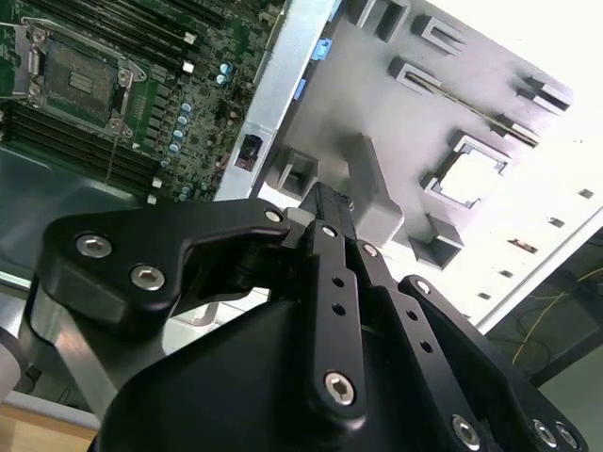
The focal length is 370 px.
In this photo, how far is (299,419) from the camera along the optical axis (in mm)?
60

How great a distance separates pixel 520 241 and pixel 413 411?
41.5 centimetres

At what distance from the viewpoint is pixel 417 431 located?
0.068 meters

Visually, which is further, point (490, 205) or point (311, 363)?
point (490, 205)

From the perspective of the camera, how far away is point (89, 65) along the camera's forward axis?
1.027 feet

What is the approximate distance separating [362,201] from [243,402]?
198mm

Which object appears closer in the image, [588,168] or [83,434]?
[588,168]

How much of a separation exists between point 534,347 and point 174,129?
1859 millimetres

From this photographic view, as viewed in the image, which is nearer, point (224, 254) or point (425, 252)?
point (224, 254)

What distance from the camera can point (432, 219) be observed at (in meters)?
0.388

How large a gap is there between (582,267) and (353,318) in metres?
1.708

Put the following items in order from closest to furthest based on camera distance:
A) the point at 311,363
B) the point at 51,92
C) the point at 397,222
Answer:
the point at 311,363 → the point at 397,222 → the point at 51,92

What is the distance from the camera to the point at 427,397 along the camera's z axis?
6.9 centimetres

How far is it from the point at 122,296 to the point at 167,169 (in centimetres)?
32.1

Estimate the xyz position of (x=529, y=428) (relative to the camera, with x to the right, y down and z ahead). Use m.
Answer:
(0.047, 0.042, 0.076)

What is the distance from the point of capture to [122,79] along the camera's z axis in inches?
12.42

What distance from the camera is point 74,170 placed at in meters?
0.367

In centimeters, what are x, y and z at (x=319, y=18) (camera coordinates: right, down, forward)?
(0.9, -8.9, 16.0)

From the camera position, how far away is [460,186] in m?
0.361

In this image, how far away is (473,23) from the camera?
0.981 feet

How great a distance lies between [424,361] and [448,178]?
31.2 cm

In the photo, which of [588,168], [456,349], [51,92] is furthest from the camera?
[588,168]

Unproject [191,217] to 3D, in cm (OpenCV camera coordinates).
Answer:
(-2.7, -0.2, 9.5)
